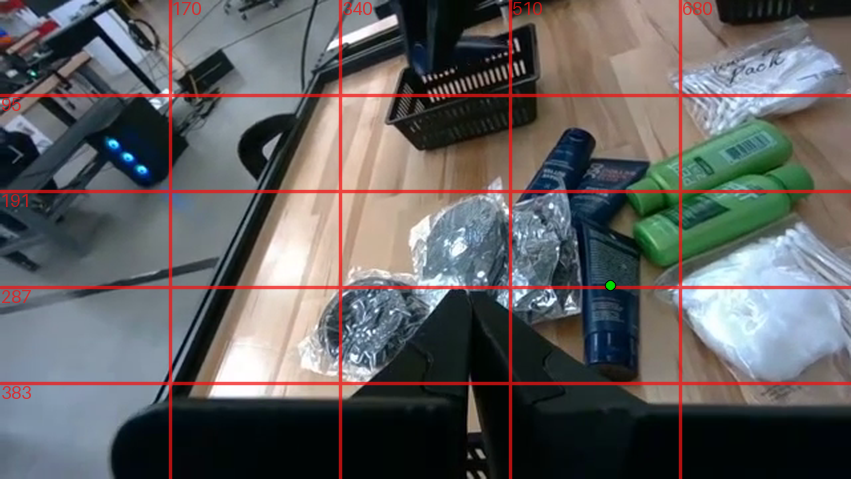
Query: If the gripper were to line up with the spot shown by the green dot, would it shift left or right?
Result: Right.
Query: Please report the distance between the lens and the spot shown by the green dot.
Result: About 254 millimetres.
